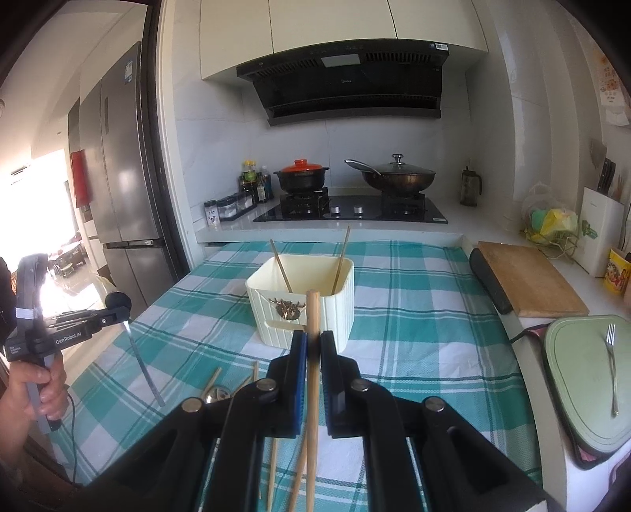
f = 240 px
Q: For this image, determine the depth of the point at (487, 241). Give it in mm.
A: 590 millimeters
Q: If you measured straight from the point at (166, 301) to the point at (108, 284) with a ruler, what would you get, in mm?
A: 1504 millimeters
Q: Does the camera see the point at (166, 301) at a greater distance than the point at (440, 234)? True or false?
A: false
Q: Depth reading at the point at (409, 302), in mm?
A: 486 millimeters
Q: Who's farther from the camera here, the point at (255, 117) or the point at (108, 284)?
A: the point at (108, 284)
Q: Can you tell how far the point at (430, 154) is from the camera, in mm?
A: 1028 millimeters
